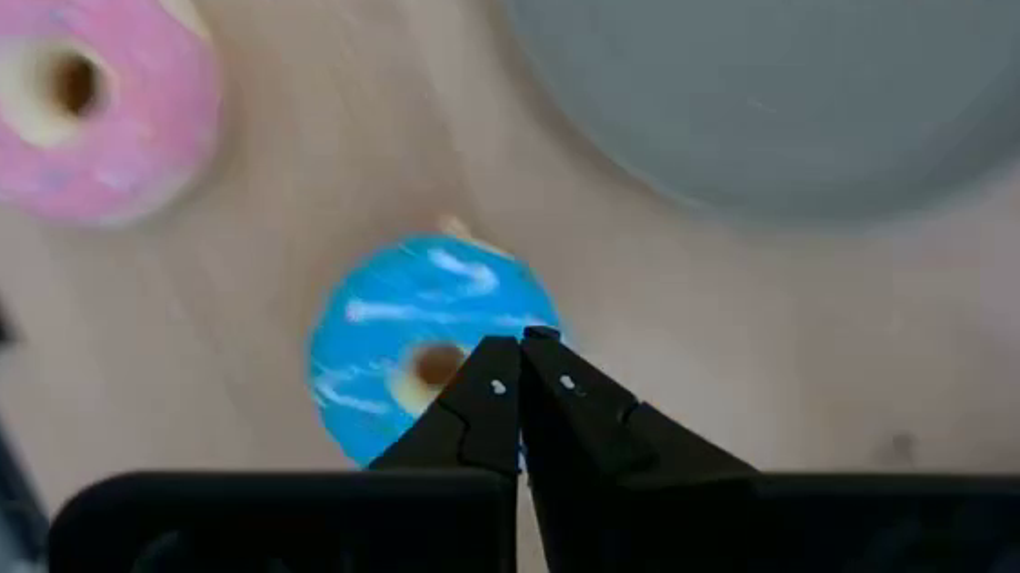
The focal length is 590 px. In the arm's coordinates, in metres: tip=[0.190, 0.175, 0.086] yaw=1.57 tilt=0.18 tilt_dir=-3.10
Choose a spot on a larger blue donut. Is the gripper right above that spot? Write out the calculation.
Larger blue donut: at (439, 291)
Going straight down, the gripper lands at: (497, 265)
Gap right in the image ≈ -0.018 m
Gap up in the image ≈ -0.007 m
Image right, in the arm's axes = (cos(yaw), sin(yaw)) = (cos(1.57), sin(1.57)) = (0.001, 1.000)
Image up, in the arm's axes = (-sin(yaw), cos(yaw)) = (-1.000, 0.001)
Move = gap right * image right + gap up * image up = -0.018 * (0.001, 1.000) + (-0.007) * (-1.000, 0.001) = (0.007, -0.018) m
Goal = tip + move = (0.190, 0.175) + (0.007, -0.018) = (0.197, 0.157) m
Length of the move = sqrt(0.007^2 + (-0.018)^2) = 0.019 m
Lined up (within 0.02 m)? 0.019 < 0.02, so yes
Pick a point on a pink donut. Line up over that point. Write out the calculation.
Pink donut: at (75, 80)
Going straight down, the gripper lands at: (497, 265)
Gap right in the image ≈ -0.131 m
Gap up in the image ≈ 0.055 m
Image right, in the arm's axes = (cos(yaw), sin(yaw)) = (cos(1.57), sin(1.57)) = (0.001, 1.000)
Image up, in the arm's axes = (-sin(yaw), cos(yaw)) = (-1.000, 0.001)
Move = gap right * image right + gap up * image up = -0.131 * (0.001, 1.000) + 0.055 * (-1.000, 0.001) = (-0.055, -0.131) m
Goal = tip + move = (0.190, 0.175) + (-0.055, -0.131) = (0.135, 0.044) m
Length of the move = sqrt((-0.055)^2 + (-0.131)^2) = 0.142 m
Lined up already (within 0.02 m)? 0.142 >= 0.02, so no
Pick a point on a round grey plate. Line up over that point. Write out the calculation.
Round grey plate: at (786, 57)
Going straight down, the gripper lands at: (497, 265)
Gap right in the image ≈ 0.088 m
Gap up in the image ≈ 0.064 m
Image right, in the arm's axes = (cos(yaw), sin(yaw)) = (cos(1.57), sin(1.57)) = (0.001, 1.000)
Image up, in the arm's axes = (-sin(yaw), cos(yaw)) = (-1.000, 0.001)
Move = gap right * image right + gap up * image up = 0.088 * (0.001, 1.000) + 0.064 * (-1.000, 0.001) = (-0.064, 0.088) m
Goal = tip + move = (0.190, 0.175) + (-0.064, 0.088) = (0.126, 0.263) m
Length of the move = sqrt((-0.064)^2 + 0.088^2) = 0.109 m
Lined up already (within 0.02 m)? 0.109 >= 0.02, so no
